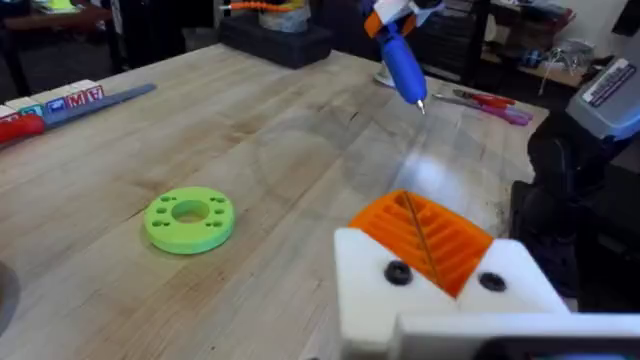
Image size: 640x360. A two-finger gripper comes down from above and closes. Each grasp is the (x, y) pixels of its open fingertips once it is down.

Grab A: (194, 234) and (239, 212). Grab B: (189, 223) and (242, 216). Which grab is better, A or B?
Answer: B

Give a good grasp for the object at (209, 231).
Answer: [[190, 219], [203, 268]]

